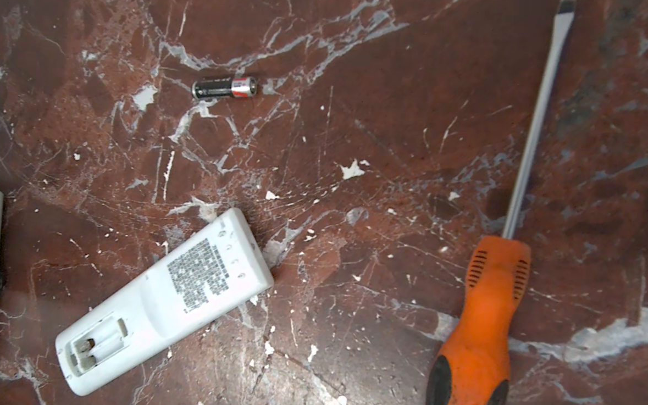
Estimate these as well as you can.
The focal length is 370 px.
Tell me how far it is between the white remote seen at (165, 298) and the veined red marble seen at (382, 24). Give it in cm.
19.2
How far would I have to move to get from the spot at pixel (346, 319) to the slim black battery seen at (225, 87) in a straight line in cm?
14.6
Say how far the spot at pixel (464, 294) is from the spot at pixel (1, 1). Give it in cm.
42.3
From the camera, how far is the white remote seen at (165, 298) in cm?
21.9
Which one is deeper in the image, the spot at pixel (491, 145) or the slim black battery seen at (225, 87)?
slim black battery seen at (225, 87)
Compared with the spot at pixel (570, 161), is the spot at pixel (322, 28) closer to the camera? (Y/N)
N.
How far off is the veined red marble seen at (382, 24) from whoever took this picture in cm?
20.9
